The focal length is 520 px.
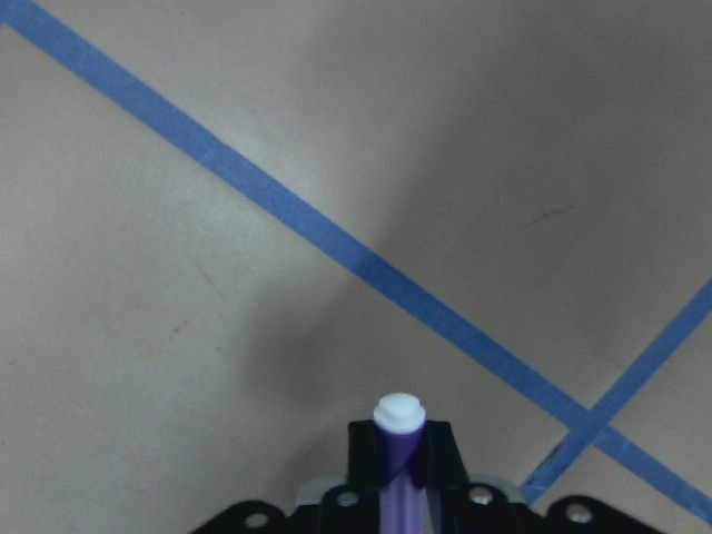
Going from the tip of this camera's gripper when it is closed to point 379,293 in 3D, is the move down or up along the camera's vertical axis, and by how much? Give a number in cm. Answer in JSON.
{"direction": "up", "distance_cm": 4.9}

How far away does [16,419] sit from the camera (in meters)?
0.181

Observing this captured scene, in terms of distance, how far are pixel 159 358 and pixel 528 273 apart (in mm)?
131

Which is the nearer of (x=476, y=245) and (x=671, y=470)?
(x=476, y=245)

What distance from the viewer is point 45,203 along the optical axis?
0.531ft

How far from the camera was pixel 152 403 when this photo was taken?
0.599 feet

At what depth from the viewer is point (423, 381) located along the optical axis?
0.617 ft

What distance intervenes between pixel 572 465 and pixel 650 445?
0.032 metres

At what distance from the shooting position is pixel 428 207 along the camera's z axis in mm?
171

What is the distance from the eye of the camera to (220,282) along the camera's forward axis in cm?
17.3

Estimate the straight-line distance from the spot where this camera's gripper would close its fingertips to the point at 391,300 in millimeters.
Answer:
50

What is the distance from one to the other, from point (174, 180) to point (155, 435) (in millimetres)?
92

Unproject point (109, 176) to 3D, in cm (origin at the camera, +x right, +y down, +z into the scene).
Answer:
(-7.8, -2.9, 16.1)

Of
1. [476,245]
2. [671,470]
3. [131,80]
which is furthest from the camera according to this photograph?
[671,470]

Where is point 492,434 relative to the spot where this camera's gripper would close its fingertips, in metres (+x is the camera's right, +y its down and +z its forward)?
(0.038, 0.006, 0.036)

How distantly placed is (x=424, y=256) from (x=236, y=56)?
0.283 ft

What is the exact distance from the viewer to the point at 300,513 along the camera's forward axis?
10.6 centimetres

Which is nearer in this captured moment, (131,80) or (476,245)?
(131,80)

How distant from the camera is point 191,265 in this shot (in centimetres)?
17.0

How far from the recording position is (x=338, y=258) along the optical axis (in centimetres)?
17.3

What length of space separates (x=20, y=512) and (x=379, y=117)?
0.636ft

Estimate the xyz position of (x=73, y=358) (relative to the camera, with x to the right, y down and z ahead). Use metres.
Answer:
(-0.097, 0.031, 0.176)

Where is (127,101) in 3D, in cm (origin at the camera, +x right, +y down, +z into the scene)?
(-7.0, -5.0, 15.5)

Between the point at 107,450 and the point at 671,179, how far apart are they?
0.219m

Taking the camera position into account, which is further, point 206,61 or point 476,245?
point 476,245

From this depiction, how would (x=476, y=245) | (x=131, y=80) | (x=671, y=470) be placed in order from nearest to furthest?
(x=131, y=80) < (x=476, y=245) < (x=671, y=470)

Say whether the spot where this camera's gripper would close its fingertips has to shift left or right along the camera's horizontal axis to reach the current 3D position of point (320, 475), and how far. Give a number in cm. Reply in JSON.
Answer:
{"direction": "left", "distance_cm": 2.7}
